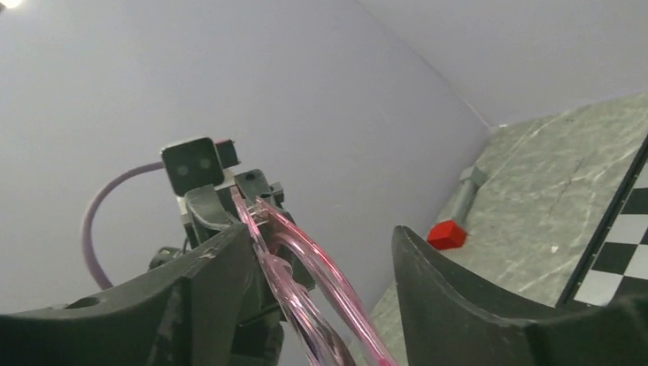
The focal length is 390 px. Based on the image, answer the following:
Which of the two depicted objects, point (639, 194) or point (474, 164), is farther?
point (474, 164)

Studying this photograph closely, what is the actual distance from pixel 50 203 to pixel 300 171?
17.39 inches

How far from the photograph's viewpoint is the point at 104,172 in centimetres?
69.3

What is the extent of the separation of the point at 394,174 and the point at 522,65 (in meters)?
0.31

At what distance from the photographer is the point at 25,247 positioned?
0.66 m

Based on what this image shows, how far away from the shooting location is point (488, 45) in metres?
0.66

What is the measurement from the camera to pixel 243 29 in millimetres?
760

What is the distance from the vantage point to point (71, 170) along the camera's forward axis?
26.80 inches

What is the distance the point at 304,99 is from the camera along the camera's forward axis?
0.78 metres

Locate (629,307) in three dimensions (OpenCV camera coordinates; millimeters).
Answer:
(28, 11, 33)

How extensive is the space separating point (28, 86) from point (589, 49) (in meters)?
0.90

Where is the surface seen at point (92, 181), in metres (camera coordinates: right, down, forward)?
(-0.410, -0.002, 0.688)

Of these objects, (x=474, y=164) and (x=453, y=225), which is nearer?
(x=453, y=225)

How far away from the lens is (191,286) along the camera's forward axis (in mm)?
89

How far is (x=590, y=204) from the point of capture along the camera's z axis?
470 millimetres

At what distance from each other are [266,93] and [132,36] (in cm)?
26.1

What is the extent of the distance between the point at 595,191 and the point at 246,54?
2.071 ft

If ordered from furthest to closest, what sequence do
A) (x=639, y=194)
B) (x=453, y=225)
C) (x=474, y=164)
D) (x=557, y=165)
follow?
(x=474, y=164) > (x=453, y=225) > (x=557, y=165) > (x=639, y=194)

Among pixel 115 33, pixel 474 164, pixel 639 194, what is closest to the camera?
pixel 639 194

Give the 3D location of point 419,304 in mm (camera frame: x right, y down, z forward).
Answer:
(25, 32, 101)

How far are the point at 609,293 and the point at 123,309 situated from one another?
42.4cm

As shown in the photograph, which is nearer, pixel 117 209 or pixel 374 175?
pixel 117 209

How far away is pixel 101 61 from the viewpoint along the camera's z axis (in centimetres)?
69.9
